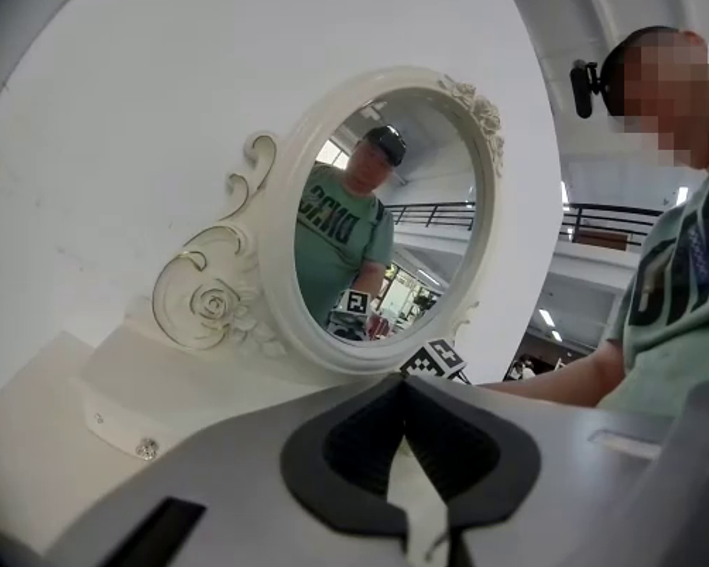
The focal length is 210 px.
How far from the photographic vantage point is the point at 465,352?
59.4 centimetres

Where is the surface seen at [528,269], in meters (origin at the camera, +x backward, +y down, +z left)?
(-0.734, -0.054, -0.750)

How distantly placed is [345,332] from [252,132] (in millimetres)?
378

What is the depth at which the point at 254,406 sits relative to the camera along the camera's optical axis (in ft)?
1.140

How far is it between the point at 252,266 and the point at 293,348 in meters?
0.148

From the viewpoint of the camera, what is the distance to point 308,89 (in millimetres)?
256

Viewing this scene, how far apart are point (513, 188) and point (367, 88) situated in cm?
54.5

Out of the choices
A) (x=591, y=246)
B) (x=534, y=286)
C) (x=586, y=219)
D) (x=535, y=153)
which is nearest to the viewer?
(x=535, y=153)

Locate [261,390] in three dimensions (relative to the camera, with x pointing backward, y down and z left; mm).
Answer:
(-346, 183, 163)

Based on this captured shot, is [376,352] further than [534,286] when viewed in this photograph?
No

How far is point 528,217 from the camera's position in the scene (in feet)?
2.042

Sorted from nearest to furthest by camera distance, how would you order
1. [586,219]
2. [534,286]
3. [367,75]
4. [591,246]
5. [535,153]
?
[367,75], [535,153], [534,286], [591,246], [586,219]

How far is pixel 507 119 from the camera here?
0.438 m

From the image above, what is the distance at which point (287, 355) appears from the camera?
1.160 ft

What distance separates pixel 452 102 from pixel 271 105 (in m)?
0.377

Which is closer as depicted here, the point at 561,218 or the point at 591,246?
the point at 561,218

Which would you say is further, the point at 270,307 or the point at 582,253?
the point at 582,253

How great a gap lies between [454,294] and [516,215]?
0.378 metres

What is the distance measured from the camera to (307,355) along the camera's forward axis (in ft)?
1.164

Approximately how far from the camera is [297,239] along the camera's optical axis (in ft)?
1.082

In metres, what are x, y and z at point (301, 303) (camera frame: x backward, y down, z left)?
(-0.331, 0.030, 0.082)

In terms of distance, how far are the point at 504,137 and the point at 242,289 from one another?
29.58 inches

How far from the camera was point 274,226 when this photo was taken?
0.286 metres
